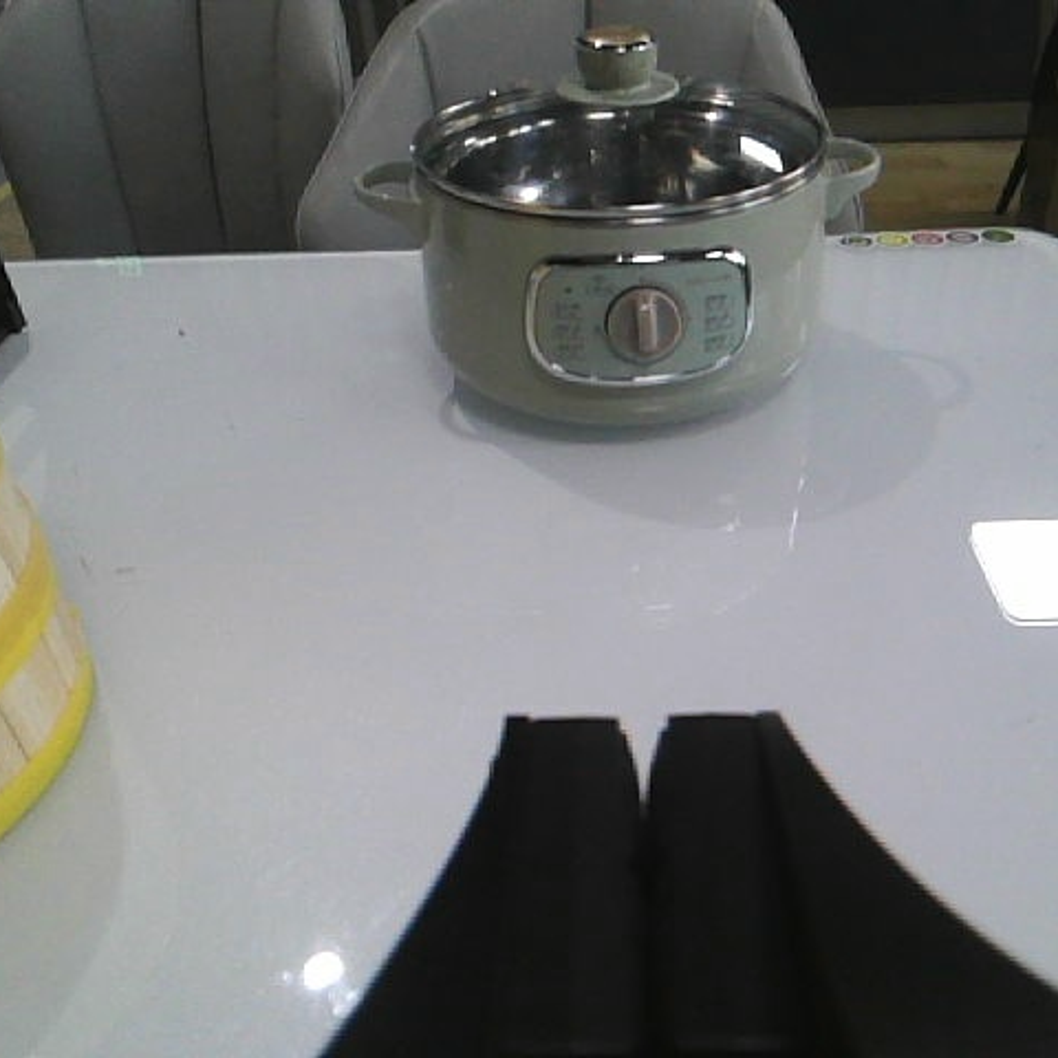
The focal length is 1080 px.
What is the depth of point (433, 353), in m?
0.721
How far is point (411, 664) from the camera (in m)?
0.485
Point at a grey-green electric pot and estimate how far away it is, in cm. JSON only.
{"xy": [622, 221], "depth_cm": 54.1}
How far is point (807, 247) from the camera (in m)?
0.606
